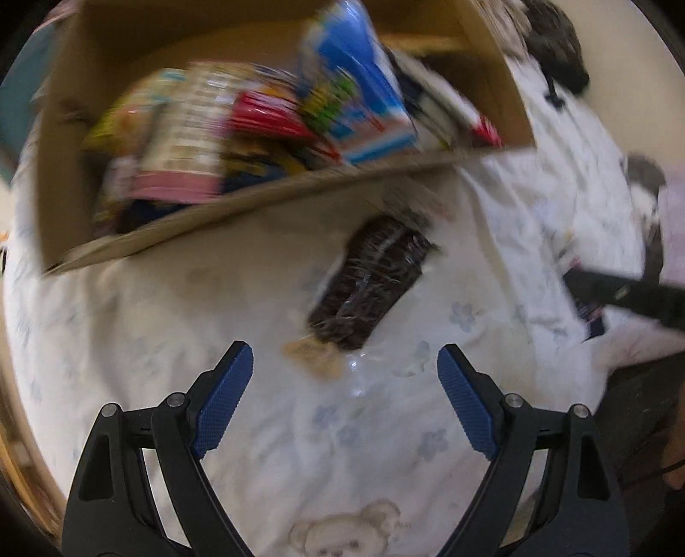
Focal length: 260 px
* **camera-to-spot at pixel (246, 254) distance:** 15 centimetres
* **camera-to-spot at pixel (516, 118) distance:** 13 centimetres
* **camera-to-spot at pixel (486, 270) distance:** 17 centimetres
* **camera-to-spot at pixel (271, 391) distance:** 13 centimetres
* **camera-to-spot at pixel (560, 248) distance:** 19 centimetres
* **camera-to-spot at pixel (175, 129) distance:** 8 centimetres
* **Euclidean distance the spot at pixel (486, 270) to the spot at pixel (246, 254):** 16 centimetres
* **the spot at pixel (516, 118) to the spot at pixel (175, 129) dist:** 20 centimetres
